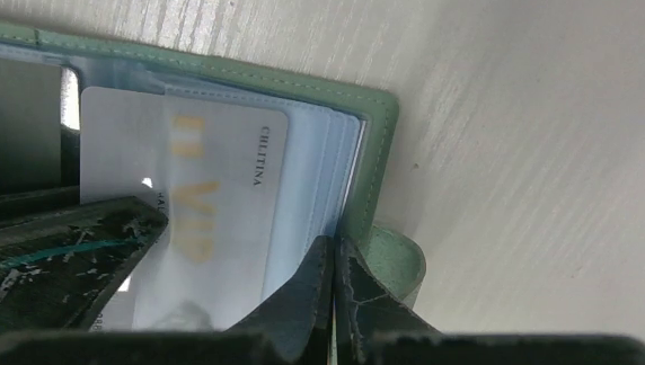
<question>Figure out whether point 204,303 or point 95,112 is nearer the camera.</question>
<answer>point 95,112</answer>
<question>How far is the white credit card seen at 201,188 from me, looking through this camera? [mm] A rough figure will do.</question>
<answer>148</answer>
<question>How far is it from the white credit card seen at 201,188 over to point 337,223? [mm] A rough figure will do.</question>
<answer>43</answer>
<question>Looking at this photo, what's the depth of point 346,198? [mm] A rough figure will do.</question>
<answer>146</answer>
